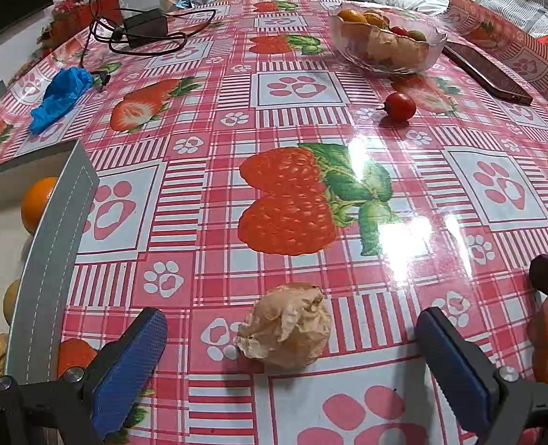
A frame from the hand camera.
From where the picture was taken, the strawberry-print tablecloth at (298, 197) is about 150 millimetres away.
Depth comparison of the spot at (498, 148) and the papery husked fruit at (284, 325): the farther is the spot at (498, 148).
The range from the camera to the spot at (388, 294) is 115 millimetres.
